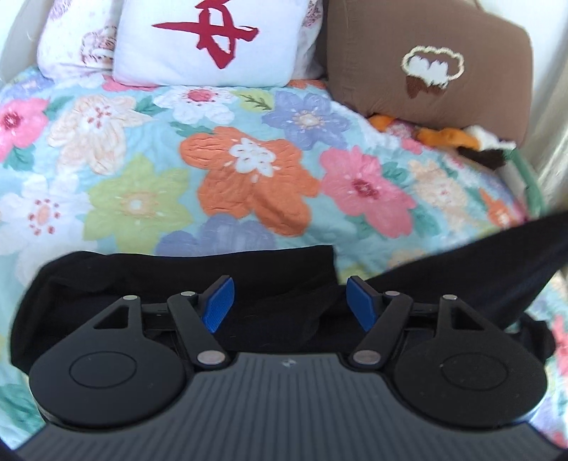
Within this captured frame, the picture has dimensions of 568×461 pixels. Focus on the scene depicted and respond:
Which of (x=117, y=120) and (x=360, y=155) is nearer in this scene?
(x=117, y=120)

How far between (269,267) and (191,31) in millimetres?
374

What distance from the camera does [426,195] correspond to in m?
0.393

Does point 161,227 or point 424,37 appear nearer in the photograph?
point 161,227

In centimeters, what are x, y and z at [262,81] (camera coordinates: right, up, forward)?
(-4.4, 24.2, 42.1)

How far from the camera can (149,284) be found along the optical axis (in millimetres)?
174

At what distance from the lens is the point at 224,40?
1.128 ft

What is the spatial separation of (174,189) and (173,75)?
0.234m

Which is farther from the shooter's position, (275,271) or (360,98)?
(360,98)

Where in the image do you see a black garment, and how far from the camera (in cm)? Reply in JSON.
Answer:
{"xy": [199, 273], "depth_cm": 20.2}

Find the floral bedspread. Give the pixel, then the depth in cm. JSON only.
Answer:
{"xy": [142, 184], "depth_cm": 25.6}

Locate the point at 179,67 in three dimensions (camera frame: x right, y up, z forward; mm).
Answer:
(-174, 245, 353)

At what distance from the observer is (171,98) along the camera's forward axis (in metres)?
0.352

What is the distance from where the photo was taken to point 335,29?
1.379 ft

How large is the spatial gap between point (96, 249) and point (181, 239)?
0.085 metres

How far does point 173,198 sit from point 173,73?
246 mm

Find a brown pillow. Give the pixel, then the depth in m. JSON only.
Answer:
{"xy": [426, 67], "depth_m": 0.408}

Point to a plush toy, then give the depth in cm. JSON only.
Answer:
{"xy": [472, 142], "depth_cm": 49.0}

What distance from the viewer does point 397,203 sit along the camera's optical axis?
1.162 ft

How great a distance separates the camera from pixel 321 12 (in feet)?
1.386

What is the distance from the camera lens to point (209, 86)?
1.284 ft
